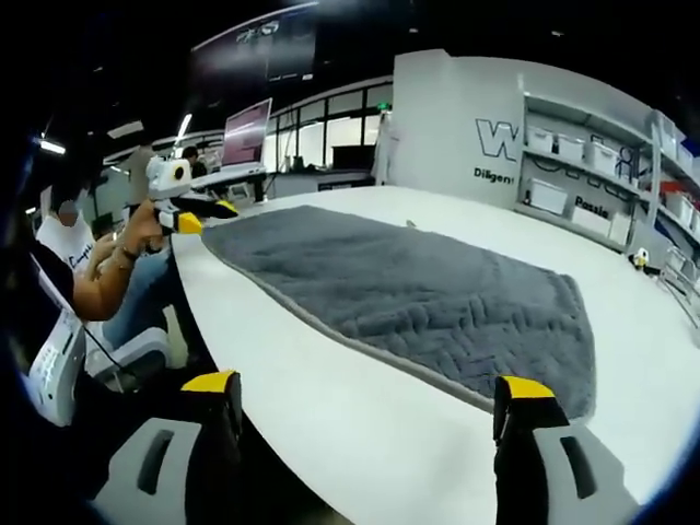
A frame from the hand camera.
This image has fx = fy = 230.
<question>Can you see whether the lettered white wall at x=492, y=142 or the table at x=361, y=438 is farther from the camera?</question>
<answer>The lettered white wall</answer>
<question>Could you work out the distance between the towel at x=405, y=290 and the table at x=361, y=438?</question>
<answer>17.4cm</answer>
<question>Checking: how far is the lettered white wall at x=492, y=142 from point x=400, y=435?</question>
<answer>292.3cm</answer>
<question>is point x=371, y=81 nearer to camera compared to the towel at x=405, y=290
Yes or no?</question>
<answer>No</answer>
